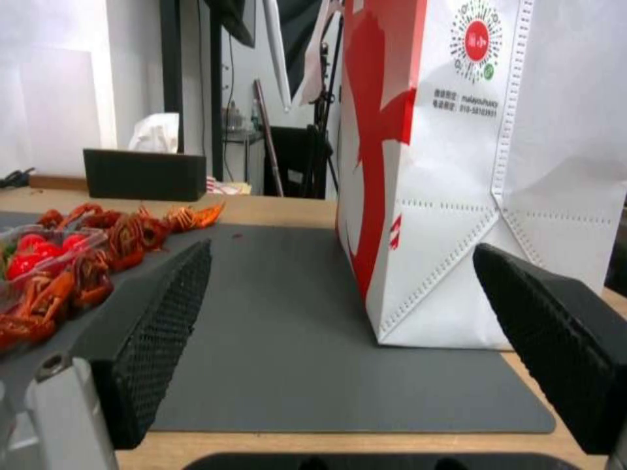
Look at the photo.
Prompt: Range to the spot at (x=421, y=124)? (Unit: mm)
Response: 240

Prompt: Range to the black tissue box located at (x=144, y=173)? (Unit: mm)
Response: 688

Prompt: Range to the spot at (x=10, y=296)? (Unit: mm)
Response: 268

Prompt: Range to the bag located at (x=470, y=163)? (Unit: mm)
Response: 252

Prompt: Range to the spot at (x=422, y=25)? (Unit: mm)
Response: 225

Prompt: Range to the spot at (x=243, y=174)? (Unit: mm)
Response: 1863

